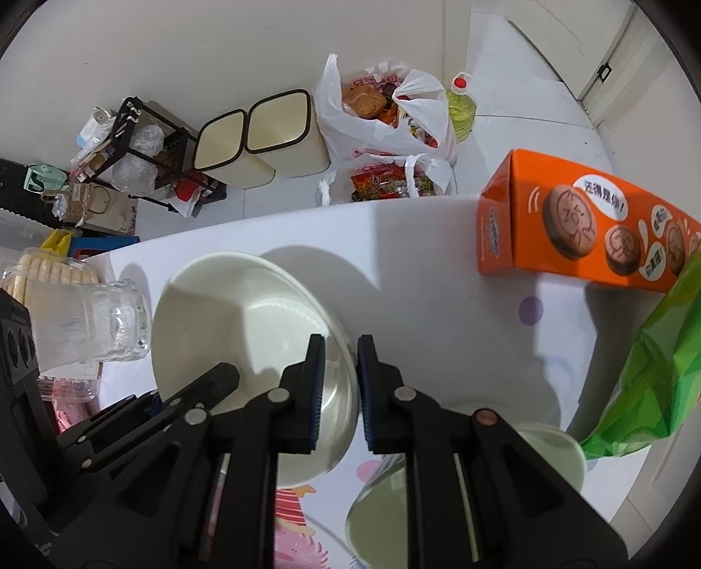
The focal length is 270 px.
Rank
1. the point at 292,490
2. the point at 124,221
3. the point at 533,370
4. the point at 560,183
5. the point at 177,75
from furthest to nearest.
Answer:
1. the point at 124,221
2. the point at 177,75
3. the point at 292,490
4. the point at 533,370
5. the point at 560,183

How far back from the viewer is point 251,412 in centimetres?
6.8

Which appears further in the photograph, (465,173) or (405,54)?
(465,173)

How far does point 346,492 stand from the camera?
0.143 meters

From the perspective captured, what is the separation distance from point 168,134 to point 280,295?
0.932 meters

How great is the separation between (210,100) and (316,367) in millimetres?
906

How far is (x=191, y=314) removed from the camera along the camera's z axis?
13.4 centimetres

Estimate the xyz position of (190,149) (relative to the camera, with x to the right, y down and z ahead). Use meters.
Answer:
(-0.536, -0.455, 0.785)

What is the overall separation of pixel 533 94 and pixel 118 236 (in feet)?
6.742

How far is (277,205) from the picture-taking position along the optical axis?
0.959m

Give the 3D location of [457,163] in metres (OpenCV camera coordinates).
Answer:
(0.389, -0.372, 0.771)

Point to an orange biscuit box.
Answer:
[583, 232]

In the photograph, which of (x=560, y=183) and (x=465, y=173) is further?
(x=465, y=173)

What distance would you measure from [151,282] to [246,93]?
2.426 ft

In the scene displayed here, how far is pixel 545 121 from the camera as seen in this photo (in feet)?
2.222

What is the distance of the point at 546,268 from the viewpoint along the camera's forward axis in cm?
7.4

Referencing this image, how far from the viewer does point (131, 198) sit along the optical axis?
1137 mm

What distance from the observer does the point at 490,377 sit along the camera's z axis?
0.125 m

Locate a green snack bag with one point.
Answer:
[657,372]
